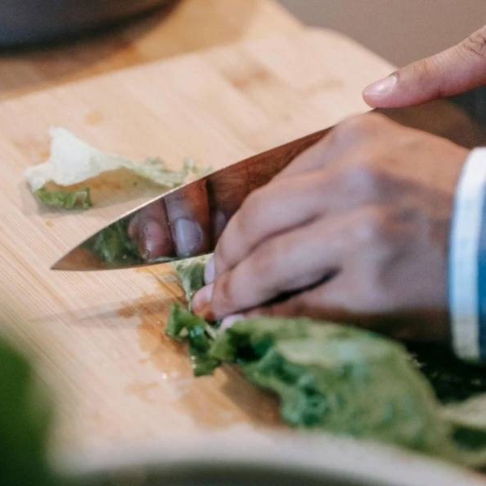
Compute the real length of the leafy green located at [89, 167]. Use cm. -> 10.0 cm.
Let me know the depth of the leafy green located at [89, 167]. Use cm. -> 60.6 cm.
